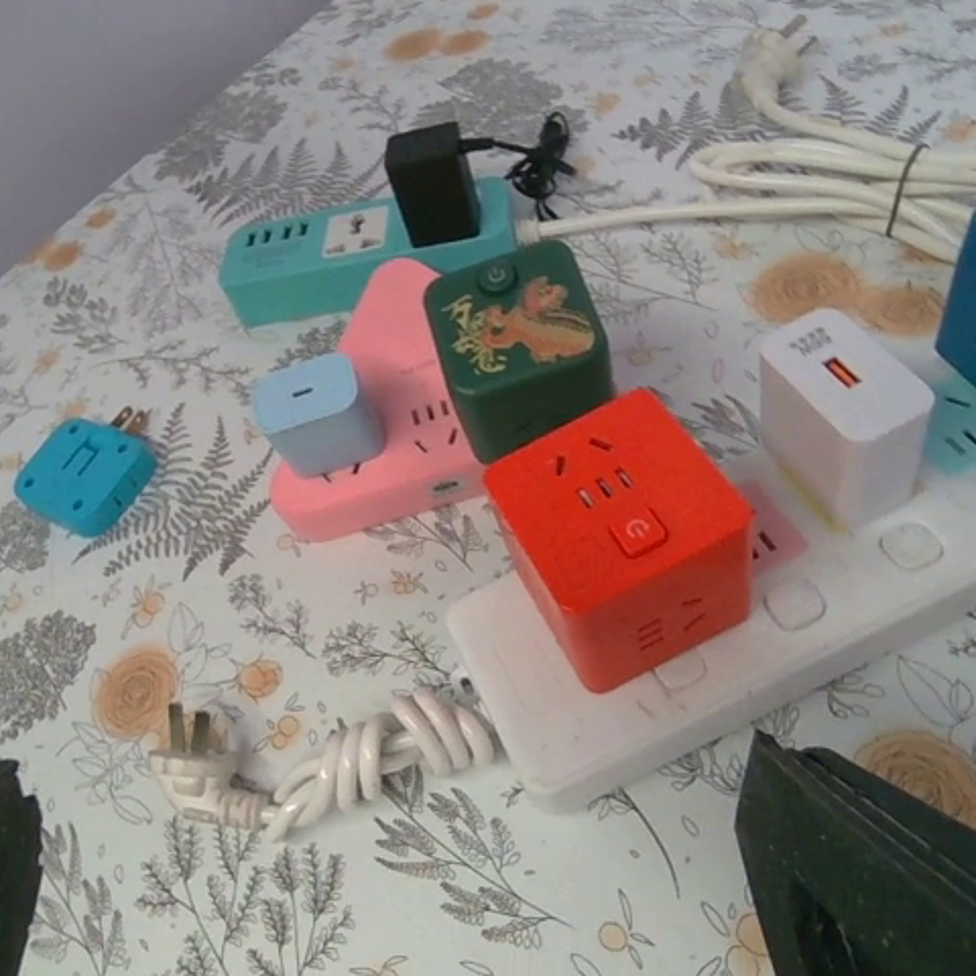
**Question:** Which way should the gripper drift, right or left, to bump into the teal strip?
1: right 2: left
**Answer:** 2

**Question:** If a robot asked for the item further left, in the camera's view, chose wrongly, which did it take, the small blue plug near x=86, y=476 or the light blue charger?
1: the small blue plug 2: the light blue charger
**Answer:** 2

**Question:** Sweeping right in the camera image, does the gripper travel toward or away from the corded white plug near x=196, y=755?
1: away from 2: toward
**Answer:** 1

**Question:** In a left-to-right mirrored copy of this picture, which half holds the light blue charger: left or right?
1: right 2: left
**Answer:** 1

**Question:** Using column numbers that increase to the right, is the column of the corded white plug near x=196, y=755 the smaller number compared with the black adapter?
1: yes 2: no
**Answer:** 1

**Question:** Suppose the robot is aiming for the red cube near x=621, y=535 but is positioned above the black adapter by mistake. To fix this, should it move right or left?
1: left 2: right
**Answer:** 2

